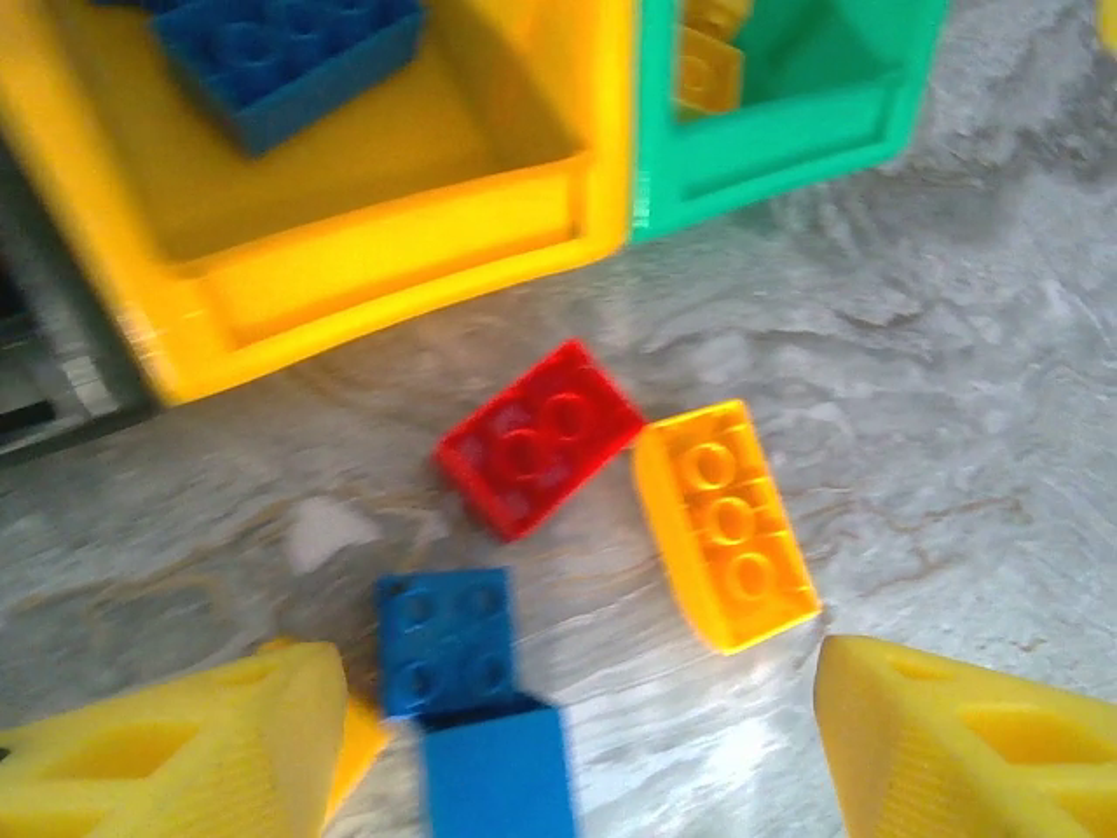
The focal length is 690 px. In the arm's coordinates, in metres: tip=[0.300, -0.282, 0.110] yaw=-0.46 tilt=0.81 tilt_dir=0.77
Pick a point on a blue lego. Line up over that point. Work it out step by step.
Blue lego: pixel (444, 629)
Where the gripper would land: (474, 660)
Error right in the picture ≈ -0.008 m
Error up in the picture ≈ 0.007 m
Picture right, in the arm's axes = (cos(yaw), sin(yaw)) = (cos(-0.46), sin(-0.46)) = (0.896, -0.444)
Picture up, in the arm's axes = (-sin(yaw), cos(yaw)) = (0.444, 0.896)
Move = error right · picture right + error up · picture up = -0.008 · (0.896, -0.444) + 0.007 · (0.444, 0.896) = (-0.004, 0.010) m
New position = tip + move = (0.300, -0.282) + (-0.004, 0.010) = (0.296, -0.272) m
Length of the move = √((-0.004)² + 0.010²) = 0.011 m
Already lined up (within 0.02 m)? 0.011 < 0.02, so yes
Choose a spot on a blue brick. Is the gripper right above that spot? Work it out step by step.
Blue brick: pixel (498, 776)
Where the gripper would land: (474, 660)
Error right in the picture ≈ 0.003 m
Error up in the picture ≈ -0.023 m
Picture right, in the arm's axes = (cos(yaw), sin(yaw)) = (cos(-0.46), sin(-0.46)) = (0.896, -0.444)
Picture up, in the arm's axes = (-sin(yaw), cos(yaw)) = (0.444, 0.896)
Move = error right · picture right + error up · picture up = 0.003 · (0.896, -0.444) + (-0.023) · (0.444, 0.896) = (-0.008, -0.022) m
New position = tip + move = (0.300, -0.282) + (-0.008, -0.022) = (0.292, -0.304) m
Length of the move = √((-0.008)² + (-0.022)²) = 0.023 m
Lined up (within 0.02 m)? 0.023 ≥ 0.02, so no
